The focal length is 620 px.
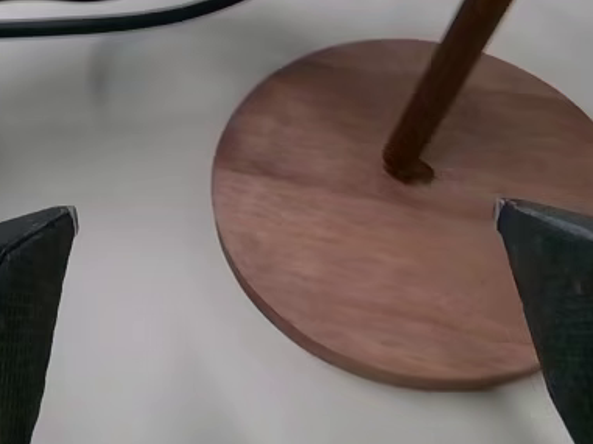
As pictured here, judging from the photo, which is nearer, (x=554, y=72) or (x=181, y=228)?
(x=181, y=228)

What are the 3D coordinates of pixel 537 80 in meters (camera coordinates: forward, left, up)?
(0.254, -0.096, 0.057)

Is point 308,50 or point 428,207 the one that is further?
point 308,50

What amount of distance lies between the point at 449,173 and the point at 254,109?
0.077m

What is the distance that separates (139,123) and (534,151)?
0.152m

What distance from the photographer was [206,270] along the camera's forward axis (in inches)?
8.33

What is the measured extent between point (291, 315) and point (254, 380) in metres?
0.023

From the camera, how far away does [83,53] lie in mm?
263

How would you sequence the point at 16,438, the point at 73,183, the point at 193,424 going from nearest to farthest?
1. the point at 16,438
2. the point at 193,424
3. the point at 73,183

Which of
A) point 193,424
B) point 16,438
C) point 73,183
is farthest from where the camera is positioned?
point 73,183

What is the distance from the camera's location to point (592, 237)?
8.3cm

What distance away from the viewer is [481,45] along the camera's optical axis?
0.175 metres

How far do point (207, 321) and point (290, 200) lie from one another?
0.167ft

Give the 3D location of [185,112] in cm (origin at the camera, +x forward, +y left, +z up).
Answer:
(24.8, 4.6, 4.5)

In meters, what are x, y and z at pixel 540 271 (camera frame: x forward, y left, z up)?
(0.096, -0.036, -0.007)

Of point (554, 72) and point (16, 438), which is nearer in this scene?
point (16, 438)

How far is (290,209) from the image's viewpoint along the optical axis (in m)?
0.216

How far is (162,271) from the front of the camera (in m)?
0.210

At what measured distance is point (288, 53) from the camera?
26.9cm

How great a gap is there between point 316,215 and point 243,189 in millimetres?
28

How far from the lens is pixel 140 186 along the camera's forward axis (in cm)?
22.8

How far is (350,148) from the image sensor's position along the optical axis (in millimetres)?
230
